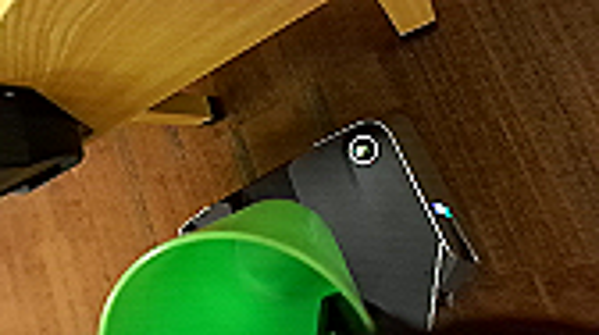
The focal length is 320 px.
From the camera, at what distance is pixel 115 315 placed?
0.130 meters

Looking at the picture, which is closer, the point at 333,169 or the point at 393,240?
the point at 393,240

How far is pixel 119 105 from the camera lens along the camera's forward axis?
290 millimetres

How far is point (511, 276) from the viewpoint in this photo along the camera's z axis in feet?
2.354

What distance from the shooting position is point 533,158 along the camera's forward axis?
0.681 m

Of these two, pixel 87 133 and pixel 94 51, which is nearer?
pixel 94 51

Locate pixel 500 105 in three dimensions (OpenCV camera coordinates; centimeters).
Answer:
(44.1, -13.6, 69.9)

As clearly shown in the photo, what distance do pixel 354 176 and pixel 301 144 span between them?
396mm

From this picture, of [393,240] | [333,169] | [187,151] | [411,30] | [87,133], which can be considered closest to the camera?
[87,133]

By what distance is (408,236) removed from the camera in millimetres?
531

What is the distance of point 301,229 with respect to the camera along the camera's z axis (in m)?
0.148

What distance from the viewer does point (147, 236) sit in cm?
137.8

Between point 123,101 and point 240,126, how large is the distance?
0.794 meters

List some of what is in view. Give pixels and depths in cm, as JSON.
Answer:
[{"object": "small green bowl", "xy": [233, 283], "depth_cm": 17.1}, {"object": "dark wood floor", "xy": [500, 108], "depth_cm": 70.0}]

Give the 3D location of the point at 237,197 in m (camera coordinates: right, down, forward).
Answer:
(-0.151, 0.075, 0.792)

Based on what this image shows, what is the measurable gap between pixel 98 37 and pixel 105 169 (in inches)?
60.71

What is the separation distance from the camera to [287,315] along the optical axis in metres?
0.168

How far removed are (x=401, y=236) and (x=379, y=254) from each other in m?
0.051
